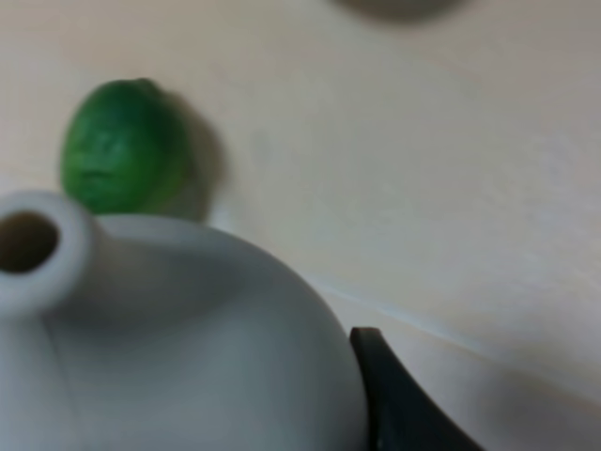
Question: Is pixel (516,116) nearer than 600 millimetres to the camera or not? Format: JSON
Answer: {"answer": true}

Question: What's the distance to pixel (26,85) from the camera position? I need it in mm. Format: JSON
Answer: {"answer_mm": 348}

Question: Estimate depth: pixel (351,319). I need it in mm. Format: JSON
Answer: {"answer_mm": 342}

Question: Find the distance between pixel (335,64) and the camera. I need it in mm. Format: JSON
Answer: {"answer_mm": 328}

Question: If I'm looking through this camera, how far away is pixel (511,192)? I need it in mm. Format: JSON
Answer: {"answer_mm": 324}

Question: What distance is there between pixel (265,49) and pixel (335,64)? I need it in mm. Format: JSON
Answer: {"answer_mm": 42}

